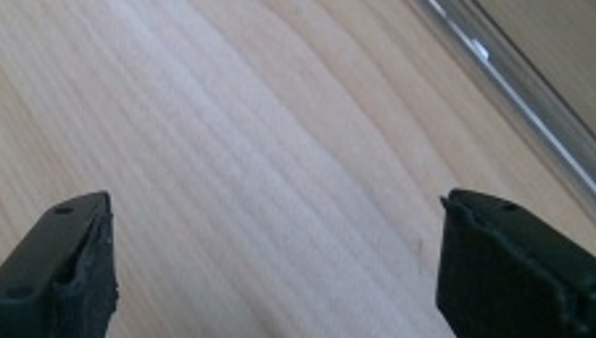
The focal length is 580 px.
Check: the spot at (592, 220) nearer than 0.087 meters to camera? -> Nope
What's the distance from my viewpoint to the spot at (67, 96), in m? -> Its depth is about 0.141 meters.
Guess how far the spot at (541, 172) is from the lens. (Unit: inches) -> Looks like 7.1 inches.
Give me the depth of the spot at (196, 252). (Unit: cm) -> 13.8 centimeters, roughly.
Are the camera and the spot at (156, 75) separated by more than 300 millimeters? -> Nope
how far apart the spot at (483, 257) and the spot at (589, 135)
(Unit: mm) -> 121 millimeters
